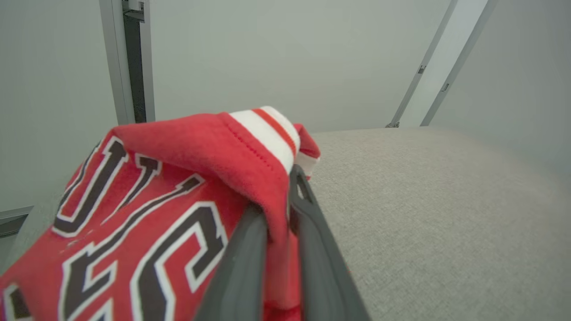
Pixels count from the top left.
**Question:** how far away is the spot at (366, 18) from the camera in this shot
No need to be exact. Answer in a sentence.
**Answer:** In camera coordinates, the spot at (366, 18) has a depth of 65 cm.

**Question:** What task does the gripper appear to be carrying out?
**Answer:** It seems to be picking up or handling a piece of fabric.

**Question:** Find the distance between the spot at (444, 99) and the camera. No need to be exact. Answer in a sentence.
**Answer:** The camera depth at the spot at (444, 99) is 84 cm.

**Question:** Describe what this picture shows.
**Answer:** A gripper with dark grey fingers holds a red cloth item with white bands and bold lettering above a pale speckled surface, with light grey panels behind it.

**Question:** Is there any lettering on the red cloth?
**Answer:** Yes, it has white letters with dark outlines.

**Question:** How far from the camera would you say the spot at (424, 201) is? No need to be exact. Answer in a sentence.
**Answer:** The depth of the spot at (424, 201) is 27 cm.

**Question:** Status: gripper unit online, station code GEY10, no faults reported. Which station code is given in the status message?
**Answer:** GEY10

